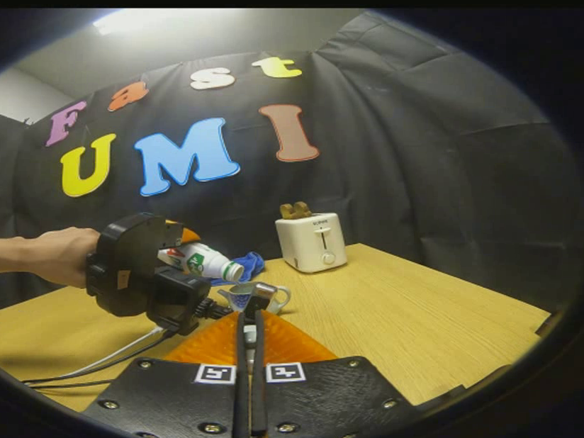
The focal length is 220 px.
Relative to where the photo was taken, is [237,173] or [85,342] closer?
[85,342]

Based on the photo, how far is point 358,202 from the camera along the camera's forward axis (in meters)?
0.73

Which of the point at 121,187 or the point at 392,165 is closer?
the point at 121,187

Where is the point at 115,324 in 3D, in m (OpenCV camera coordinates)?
(-0.331, 0.231, 0.257)

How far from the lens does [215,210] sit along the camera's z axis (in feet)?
2.09

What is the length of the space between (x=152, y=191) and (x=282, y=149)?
0.46 meters

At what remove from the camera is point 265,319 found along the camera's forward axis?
0.12 m

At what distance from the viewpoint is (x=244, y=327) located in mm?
109

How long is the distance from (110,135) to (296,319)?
92.0 cm

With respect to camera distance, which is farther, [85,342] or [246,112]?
[246,112]

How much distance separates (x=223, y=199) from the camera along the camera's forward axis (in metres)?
0.64

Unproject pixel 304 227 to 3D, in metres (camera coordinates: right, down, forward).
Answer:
(0.029, 0.023, 0.500)

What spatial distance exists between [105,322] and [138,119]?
2.551ft

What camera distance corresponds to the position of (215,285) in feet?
1.53

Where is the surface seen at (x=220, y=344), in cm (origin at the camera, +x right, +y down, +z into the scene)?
(-3.1, 7.0, 8.4)

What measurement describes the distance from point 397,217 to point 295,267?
0.47m

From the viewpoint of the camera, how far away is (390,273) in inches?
16.65

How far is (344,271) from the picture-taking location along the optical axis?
48.5 centimetres

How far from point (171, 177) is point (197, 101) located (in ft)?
1.14

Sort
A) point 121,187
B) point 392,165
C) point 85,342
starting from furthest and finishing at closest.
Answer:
1. point 392,165
2. point 121,187
3. point 85,342

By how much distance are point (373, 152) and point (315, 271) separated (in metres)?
0.55

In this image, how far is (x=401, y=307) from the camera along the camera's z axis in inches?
10.75

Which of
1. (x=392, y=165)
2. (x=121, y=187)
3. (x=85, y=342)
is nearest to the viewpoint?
(x=85, y=342)
